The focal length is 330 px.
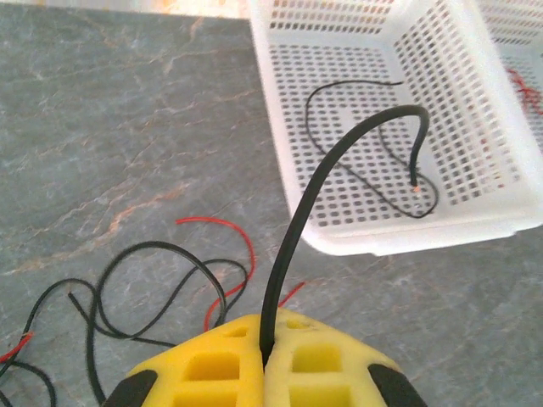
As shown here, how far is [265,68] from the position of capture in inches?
11.67

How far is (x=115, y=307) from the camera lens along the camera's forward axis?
0.302 m

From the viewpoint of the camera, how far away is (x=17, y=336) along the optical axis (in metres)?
0.279

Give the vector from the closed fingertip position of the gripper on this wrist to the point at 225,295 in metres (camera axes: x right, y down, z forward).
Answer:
(-0.042, 0.055, 0.233)

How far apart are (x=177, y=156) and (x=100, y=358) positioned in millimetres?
207

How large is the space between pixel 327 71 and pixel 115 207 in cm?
31.4

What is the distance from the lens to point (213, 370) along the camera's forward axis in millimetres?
73

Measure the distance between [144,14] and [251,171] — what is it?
0.249m

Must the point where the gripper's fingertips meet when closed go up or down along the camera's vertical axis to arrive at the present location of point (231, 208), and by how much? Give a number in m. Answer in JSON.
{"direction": "up", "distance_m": 0.031}

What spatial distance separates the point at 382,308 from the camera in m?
0.356

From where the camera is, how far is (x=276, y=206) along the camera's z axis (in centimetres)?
36.9

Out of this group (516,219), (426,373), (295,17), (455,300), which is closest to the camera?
(516,219)

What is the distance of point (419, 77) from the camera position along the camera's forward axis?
435 mm

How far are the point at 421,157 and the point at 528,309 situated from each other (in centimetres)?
22.0

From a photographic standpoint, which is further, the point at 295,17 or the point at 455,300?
the point at 295,17

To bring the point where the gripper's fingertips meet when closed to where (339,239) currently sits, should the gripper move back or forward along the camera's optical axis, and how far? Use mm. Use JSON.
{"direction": "forward", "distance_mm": 164}

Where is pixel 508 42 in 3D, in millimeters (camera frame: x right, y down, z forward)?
(389, -260, 533)

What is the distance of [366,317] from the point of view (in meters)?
0.349

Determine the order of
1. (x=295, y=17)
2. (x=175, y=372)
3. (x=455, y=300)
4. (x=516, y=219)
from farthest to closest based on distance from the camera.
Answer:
(x=295, y=17) → (x=455, y=300) → (x=516, y=219) → (x=175, y=372)

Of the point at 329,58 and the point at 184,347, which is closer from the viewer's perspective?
the point at 184,347

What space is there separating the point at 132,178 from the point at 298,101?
0.711 feet

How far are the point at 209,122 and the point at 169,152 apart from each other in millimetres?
60

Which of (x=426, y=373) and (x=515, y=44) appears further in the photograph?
(x=515, y=44)

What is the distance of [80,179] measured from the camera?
33.4cm

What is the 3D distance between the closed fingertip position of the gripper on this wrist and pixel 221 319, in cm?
24.0

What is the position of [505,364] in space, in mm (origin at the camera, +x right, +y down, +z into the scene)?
(262, 176, 364)

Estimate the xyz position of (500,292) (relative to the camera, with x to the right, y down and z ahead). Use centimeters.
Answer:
(27.7, 10.5, 39.4)
